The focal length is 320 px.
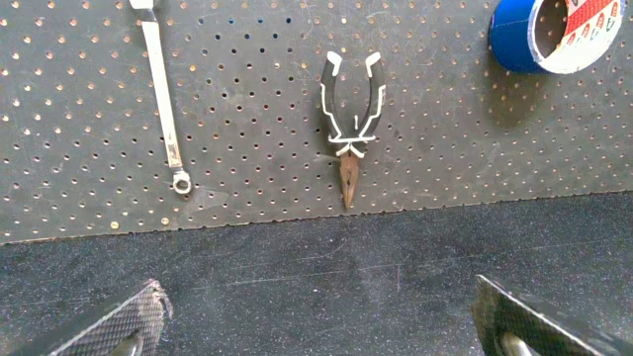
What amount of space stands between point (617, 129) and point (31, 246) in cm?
68.9

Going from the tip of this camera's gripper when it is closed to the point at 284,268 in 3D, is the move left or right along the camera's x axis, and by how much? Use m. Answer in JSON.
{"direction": "left", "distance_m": 0.025}

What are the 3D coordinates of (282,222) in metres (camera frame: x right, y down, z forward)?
(-0.032, 0.051, 0.377)

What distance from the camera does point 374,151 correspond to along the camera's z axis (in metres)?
0.360

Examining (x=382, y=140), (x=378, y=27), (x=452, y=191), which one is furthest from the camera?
(x=452, y=191)

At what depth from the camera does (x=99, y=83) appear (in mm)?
293

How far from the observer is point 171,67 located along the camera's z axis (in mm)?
296

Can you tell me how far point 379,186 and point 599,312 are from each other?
0.224m

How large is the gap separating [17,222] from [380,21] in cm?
42.3

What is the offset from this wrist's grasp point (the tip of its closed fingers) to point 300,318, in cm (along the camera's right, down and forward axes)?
(-0.8, 8.2, 17.1)

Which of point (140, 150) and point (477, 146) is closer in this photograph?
point (140, 150)

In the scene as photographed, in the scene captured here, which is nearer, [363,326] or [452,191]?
[363,326]

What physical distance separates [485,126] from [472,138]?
20 millimetres

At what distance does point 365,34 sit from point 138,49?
21.1 centimetres

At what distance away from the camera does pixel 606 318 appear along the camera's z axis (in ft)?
0.879

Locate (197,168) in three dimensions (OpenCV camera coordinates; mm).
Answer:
(-118, -11, 337)

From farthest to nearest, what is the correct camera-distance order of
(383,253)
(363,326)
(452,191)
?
(452,191) → (383,253) → (363,326)

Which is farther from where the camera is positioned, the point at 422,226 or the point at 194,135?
the point at 422,226

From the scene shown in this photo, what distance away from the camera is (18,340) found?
24.8 centimetres

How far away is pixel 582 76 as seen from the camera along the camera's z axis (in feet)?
1.170

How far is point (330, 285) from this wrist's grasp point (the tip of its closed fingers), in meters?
0.212

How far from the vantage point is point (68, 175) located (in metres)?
0.321

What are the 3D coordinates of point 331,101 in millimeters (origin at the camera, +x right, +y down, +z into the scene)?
(22, -78, 322)

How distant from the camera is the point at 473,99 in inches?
13.83

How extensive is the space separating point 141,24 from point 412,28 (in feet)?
0.824

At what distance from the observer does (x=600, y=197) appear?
429 millimetres

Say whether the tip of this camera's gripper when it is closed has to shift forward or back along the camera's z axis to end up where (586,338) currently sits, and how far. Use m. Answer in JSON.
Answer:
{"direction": "back", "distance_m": 0.031}
